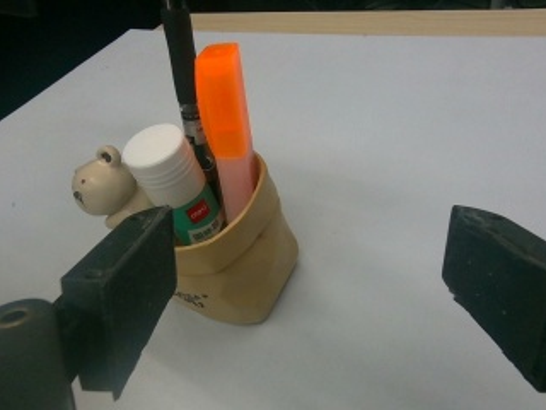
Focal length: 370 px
How much distance lies between the holder seen at (234,263) and the surface at (314,385), point to point?
Options: 0.069 meters | 0.012 meters | 0.022 meters | 0.039 meters
Answer: 0.069 meters
which of the holder seen at (234,263) and the surface at (63,38) does the camera see from farther away
Options: the holder seen at (234,263) | the surface at (63,38)
Answer: the surface at (63,38)
Distance of the surface at (63,38) relative to the surface at (437,226)?
Options: 0.346 meters | 1.346 meters | 0.176 meters | 0.683 meters
Answer: 1.346 meters
From the camera, how far is the surface at (545,77)?
Options: 0.062 meters | 0.127 meters | 0.542 meters | 0.263 meters
Answer: 0.263 meters
camera to the surface at (53,222) distance pls
Options: 0.306 meters | 0.114 meters | 0.187 meters
Answer: 0.306 meters
